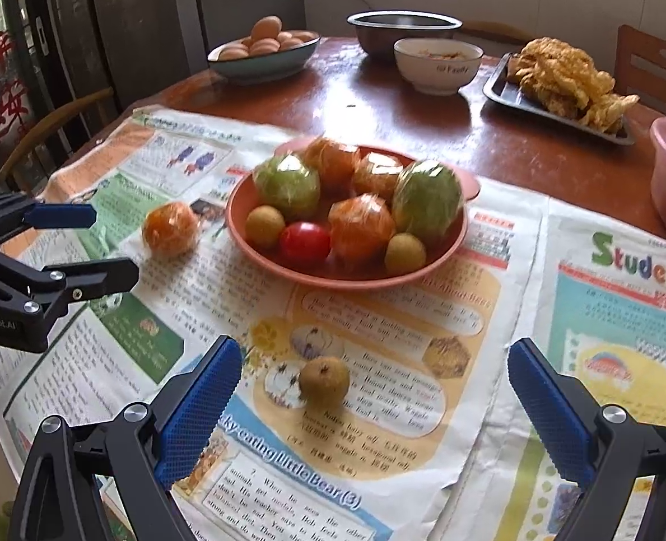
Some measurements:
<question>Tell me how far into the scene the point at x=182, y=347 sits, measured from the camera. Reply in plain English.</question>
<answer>Maybe 185 millimetres.</answer>
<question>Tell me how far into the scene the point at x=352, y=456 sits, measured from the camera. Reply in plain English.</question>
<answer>Maybe 141 millimetres.</answer>
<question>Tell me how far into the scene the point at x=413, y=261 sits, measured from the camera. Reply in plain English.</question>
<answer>Maybe 175 millimetres.</answer>
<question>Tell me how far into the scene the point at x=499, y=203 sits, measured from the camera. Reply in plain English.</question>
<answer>Maybe 236 millimetres.</answer>
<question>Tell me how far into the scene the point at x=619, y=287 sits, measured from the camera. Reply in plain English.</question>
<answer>Maybe 174 millimetres.</answer>
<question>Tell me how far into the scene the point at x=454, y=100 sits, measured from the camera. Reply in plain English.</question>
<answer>Maybe 368 millimetres.</answer>
